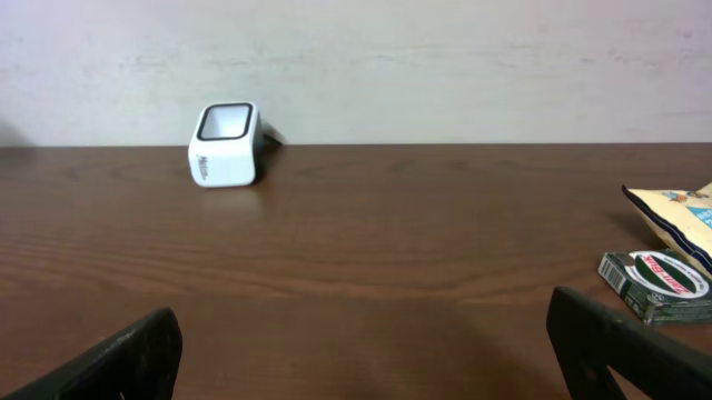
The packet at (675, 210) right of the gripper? Yes.
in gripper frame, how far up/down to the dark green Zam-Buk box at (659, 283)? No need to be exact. Down 11 centimetres.
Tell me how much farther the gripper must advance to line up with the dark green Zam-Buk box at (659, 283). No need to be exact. 16 centimetres.
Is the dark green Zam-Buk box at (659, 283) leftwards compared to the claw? No.
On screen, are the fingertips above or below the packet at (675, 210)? Below.
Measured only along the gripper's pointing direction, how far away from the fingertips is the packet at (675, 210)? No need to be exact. 23 centimetres.
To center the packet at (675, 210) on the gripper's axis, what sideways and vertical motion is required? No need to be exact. Right 30 centimetres and down 8 centimetres.
